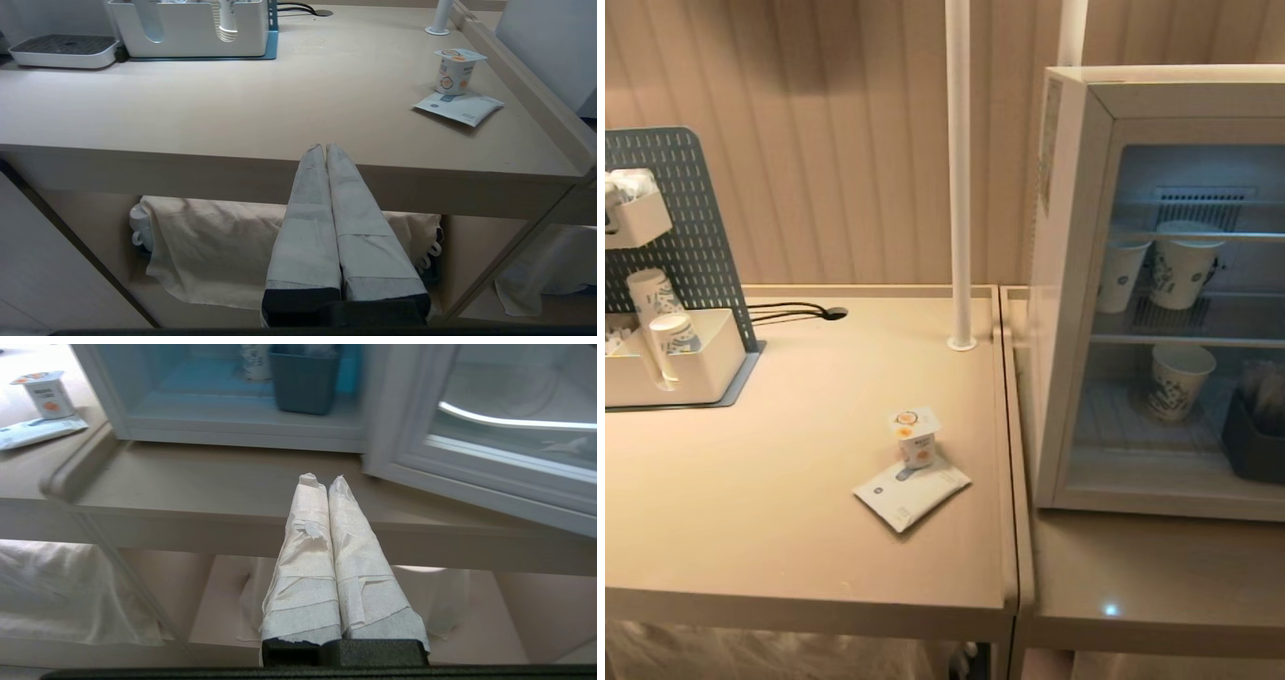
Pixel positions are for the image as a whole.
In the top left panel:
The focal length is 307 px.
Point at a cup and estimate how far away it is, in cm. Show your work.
Pixel: (455, 70)
Opposite edges: (460, 48), (460, 94)
Size in the image = 94 - 48 = 46 px
Real size ~ 7.5 cm
Depth = focal length * real size / size in the image = 307 * 7.5 / 46 = 50.1 cm
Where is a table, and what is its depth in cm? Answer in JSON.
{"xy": [186, 121], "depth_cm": 45.9}
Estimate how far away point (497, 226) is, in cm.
53.4
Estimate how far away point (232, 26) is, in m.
0.573
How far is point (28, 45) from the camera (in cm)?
59.7
